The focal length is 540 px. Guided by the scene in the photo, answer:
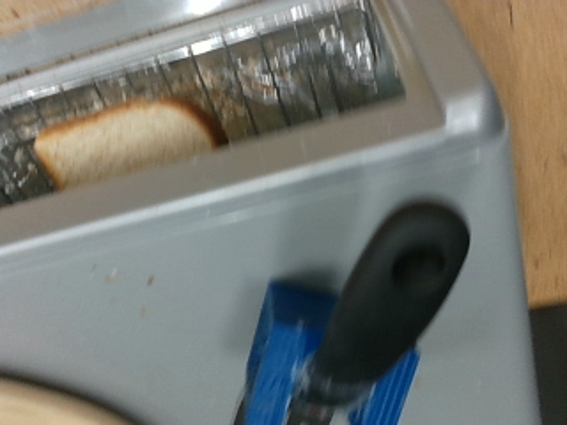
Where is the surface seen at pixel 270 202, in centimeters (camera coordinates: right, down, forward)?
(-0.8, -0.3, 19.0)

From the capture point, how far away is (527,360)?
0.239 m

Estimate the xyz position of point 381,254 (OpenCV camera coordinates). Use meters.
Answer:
(0.021, 0.010, 0.127)

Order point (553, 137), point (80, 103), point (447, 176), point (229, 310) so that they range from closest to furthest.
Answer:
1. point (447, 176)
2. point (229, 310)
3. point (80, 103)
4. point (553, 137)

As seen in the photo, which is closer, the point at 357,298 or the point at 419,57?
the point at 357,298

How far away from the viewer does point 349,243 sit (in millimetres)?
198

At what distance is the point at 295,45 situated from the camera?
0.328 m

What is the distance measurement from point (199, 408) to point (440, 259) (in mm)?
165

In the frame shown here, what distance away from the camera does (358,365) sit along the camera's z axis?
0.509ft

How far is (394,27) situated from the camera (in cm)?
22.2

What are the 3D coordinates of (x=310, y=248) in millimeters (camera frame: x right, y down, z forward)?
(7, 14, 200)

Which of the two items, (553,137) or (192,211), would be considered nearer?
(192,211)

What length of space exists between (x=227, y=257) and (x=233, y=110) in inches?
6.82

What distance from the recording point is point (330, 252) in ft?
0.659

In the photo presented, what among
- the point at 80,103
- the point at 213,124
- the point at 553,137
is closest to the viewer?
the point at 213,124

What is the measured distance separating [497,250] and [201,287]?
0.113 m

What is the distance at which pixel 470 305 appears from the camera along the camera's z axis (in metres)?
0.215

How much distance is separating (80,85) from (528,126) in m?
0.337

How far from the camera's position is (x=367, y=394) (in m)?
0.178

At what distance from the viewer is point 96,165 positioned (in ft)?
0.953

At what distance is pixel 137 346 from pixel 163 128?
11.2 cm

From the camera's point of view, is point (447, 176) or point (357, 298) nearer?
point (357, 298)

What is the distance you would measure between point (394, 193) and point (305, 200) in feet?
0.101
